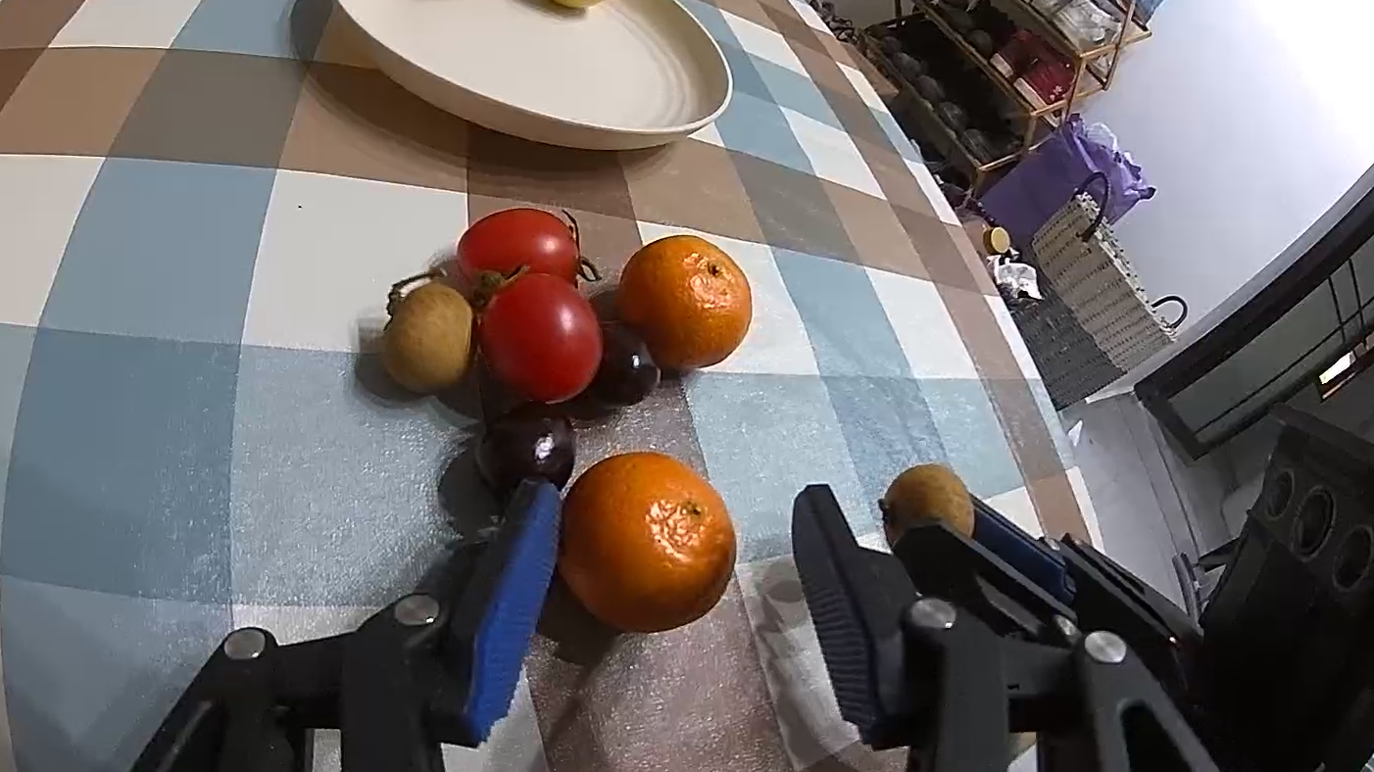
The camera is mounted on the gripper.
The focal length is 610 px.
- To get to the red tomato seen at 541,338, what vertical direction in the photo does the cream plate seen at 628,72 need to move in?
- Down
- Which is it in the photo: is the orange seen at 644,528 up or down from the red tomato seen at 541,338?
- Down
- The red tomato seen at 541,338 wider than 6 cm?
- Nope
